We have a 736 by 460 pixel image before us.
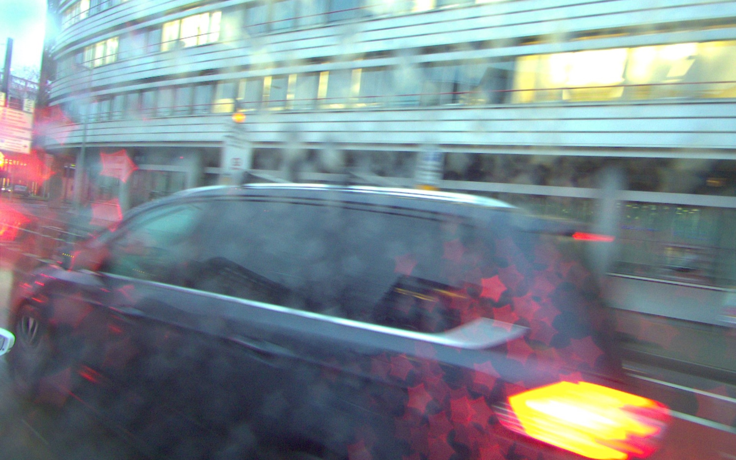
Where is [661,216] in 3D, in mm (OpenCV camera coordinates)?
(8782, -706, 11370)

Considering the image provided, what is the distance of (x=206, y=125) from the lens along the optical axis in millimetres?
13524

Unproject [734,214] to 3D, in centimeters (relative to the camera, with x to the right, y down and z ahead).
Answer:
(1002, -69, 1039)

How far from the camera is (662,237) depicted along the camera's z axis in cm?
1122

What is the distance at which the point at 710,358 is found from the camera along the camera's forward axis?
7163 millimetres

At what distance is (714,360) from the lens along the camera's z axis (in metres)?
6.95

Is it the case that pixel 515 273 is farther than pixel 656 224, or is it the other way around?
pixel 656 224

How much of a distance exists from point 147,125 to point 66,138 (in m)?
14.4

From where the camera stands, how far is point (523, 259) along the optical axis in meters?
1.39

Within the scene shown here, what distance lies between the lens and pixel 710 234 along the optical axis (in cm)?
1085

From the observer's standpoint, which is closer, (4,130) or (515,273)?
(515,273)

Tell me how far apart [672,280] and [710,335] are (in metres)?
2.12

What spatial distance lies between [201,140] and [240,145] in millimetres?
1329

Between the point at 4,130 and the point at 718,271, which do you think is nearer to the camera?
the point at 718,271

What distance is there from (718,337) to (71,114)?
38787 mm

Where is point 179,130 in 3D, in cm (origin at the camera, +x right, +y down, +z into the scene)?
(-664, -369, 1319)

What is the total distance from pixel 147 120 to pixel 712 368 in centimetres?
2355

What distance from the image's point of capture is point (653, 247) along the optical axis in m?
11.3

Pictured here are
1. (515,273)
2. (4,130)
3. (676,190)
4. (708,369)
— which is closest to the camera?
(515,273)

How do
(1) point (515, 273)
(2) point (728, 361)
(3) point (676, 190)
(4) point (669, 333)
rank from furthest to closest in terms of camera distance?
(3) point (676, 190) > (4) point (669, 333) > (2) point (728, 361) > (1) point (515, 273)

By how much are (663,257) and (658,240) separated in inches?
23.6

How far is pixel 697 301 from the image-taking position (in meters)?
10.3

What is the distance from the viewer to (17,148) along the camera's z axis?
27333 mm
